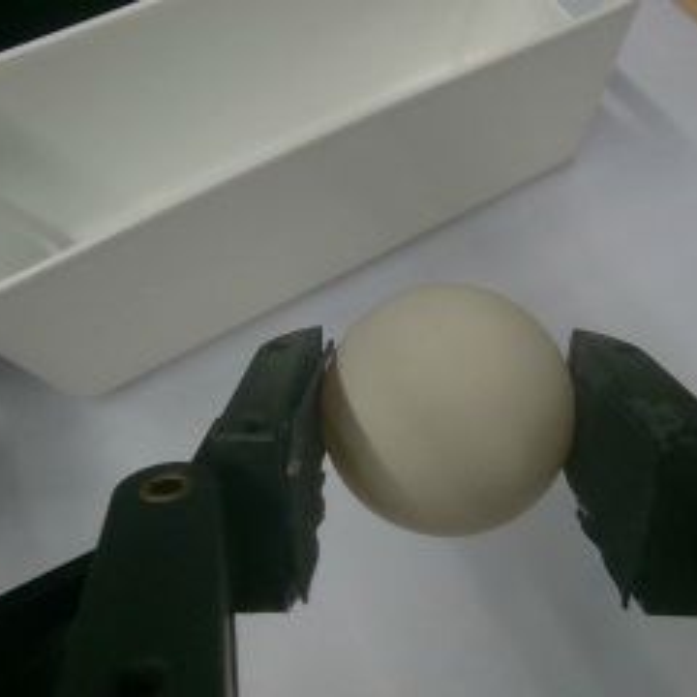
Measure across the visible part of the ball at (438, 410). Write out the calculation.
Real size ≈ 3.6 cm
Edge pixels: (326, 410), (573, 410)
Size in the image = 573 − 326 = 247 px
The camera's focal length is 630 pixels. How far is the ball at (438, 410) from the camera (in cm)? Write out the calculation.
Distance = focal length × real size ÷ size in the image = 630 × 3.6 ÷ 247 = 9.2 cm
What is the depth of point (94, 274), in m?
0.20
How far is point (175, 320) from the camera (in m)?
0.24
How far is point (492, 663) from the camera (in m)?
0.22
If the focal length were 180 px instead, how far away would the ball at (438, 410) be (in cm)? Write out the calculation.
Distance = focal length × real size ÷ size in the image = 180 × 3.6 ÷ 247 = 2.6 cm
